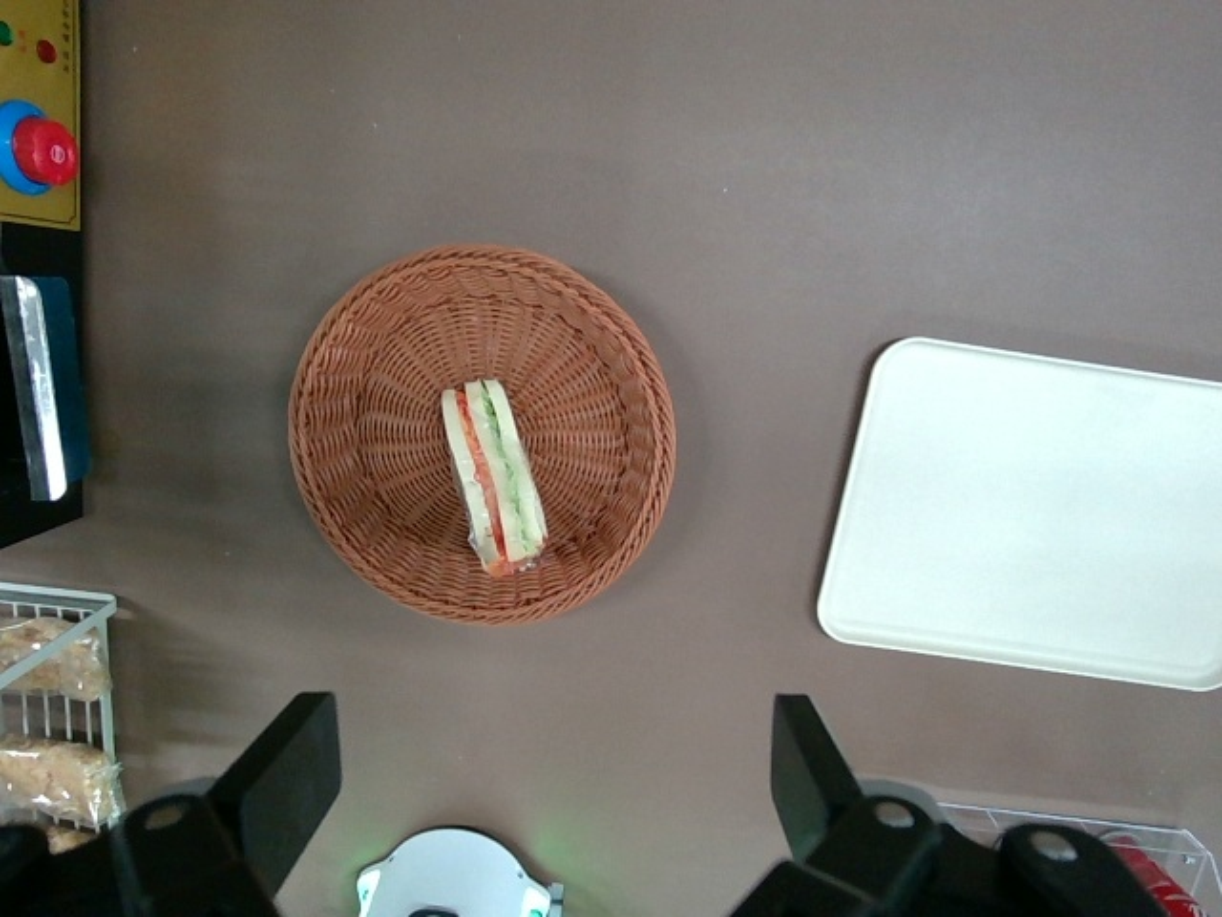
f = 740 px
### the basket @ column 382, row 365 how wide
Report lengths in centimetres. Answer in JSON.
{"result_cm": 29.3}

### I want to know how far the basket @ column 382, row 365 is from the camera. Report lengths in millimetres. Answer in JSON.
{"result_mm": 587}

